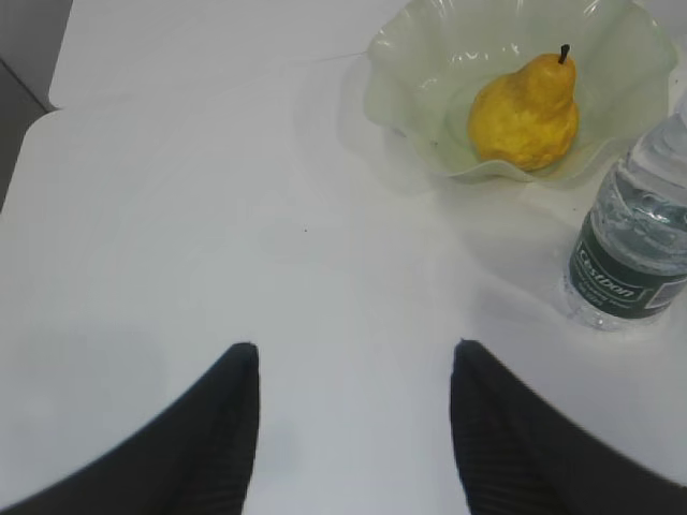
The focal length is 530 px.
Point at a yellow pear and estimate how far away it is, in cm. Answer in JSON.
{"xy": [523, 120], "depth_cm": 34.9}
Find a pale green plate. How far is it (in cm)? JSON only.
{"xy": [442, 48], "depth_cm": 45.3}
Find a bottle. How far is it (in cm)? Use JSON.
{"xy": [626, 273], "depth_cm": 26.2}
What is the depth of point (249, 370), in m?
0.105
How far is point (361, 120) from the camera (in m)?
0.449
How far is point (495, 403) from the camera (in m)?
0.091
